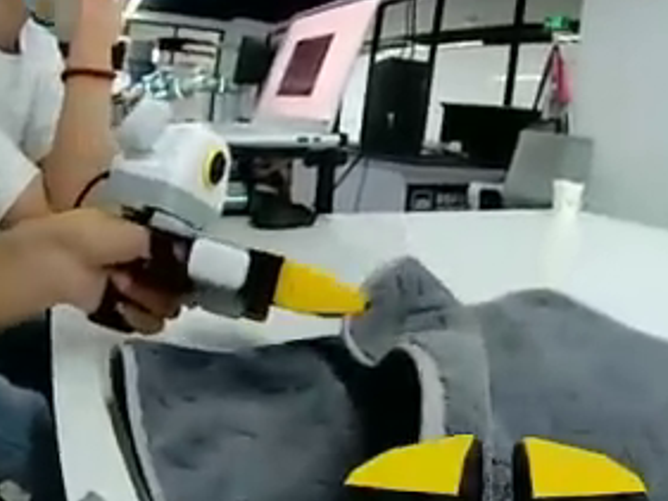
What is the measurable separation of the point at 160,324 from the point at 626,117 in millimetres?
2787

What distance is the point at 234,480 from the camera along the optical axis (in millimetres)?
192

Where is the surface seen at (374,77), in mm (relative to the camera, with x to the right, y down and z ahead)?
(225, -1092, 3051)

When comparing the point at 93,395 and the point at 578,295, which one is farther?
the point at 578,295

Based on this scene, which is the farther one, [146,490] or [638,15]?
[638,15]

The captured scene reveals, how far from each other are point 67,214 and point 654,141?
280.6 cm

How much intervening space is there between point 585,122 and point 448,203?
957mm

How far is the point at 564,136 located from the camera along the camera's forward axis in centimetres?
245.3

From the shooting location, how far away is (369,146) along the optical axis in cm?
313.1

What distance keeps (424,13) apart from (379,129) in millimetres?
2359

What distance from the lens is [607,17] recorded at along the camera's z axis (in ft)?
7.788

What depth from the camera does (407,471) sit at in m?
0.092

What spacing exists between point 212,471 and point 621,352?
0.870 feet

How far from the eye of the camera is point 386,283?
0.298 m

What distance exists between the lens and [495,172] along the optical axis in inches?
104.81

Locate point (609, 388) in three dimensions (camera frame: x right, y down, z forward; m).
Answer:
(0.159, 0.087, 0.260)

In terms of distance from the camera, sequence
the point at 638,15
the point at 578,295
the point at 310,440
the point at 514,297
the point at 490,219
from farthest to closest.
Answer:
the point at 638,15 > the point at 490,219 > the point at 578,295 > the point at 514,297 > the point at 310,440

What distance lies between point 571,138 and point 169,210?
8.470ft

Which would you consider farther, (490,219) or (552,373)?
(490,219)

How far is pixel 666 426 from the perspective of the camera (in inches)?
8.43

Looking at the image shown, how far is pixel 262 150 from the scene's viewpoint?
72.2 centimetres

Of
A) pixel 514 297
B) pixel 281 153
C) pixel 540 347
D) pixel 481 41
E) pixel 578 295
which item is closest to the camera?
pixel 540 347

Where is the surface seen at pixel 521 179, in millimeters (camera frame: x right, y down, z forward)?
(997, -381, 2533)
